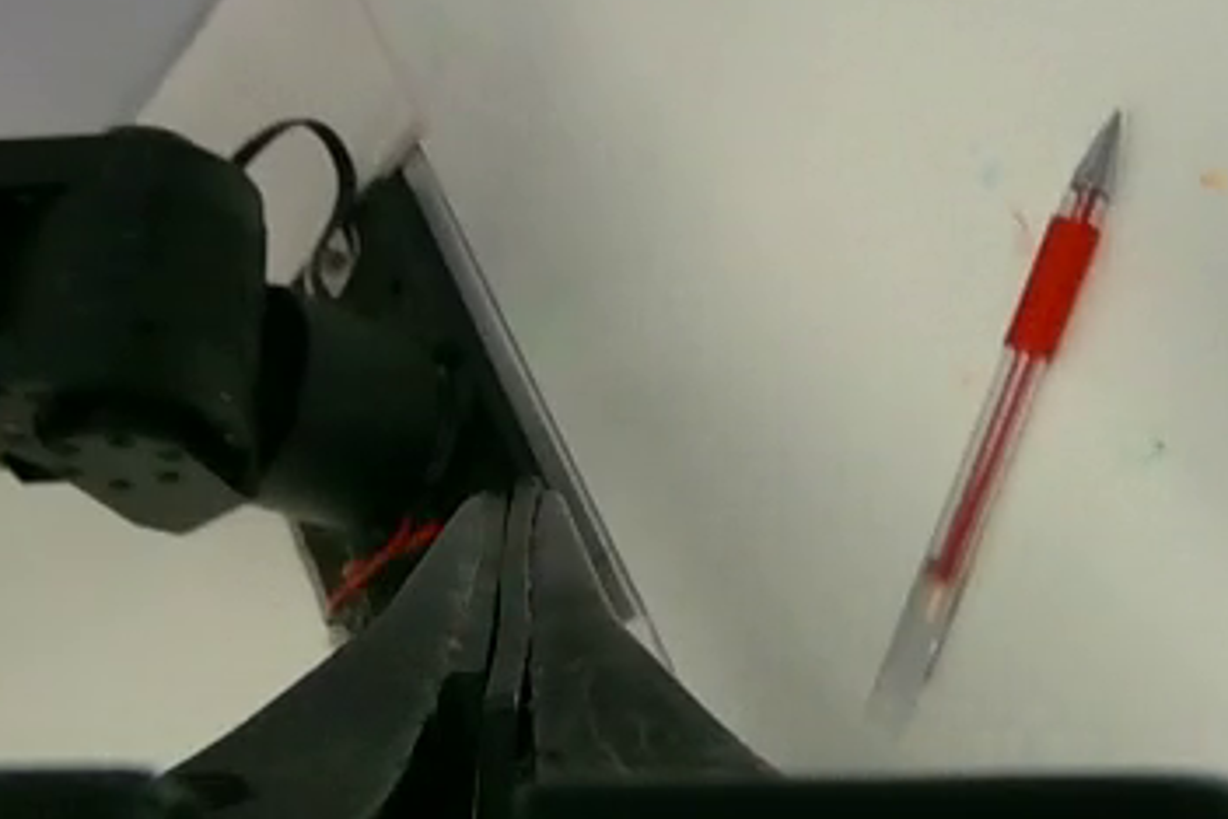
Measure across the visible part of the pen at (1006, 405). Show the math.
True size ≈ 13.9 cm
Endpoints: (882, 730), (1119, 112)
Size in the image = √((1119 − 882)² + (730 − 112)²) = 662 px
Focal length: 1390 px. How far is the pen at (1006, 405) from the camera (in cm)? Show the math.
Distance = focal length × true size ÷ size in the image = 1390 × 13.9 ÷ 662 = 29.2 cm
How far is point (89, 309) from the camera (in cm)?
31.3
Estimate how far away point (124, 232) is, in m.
0.323
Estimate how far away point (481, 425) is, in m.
0.400
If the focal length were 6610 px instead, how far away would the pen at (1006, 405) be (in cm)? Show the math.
Distance = focal length × true size ÷ size in the image = 6610 × 13.9 ÷ 662 = 138.8 cm
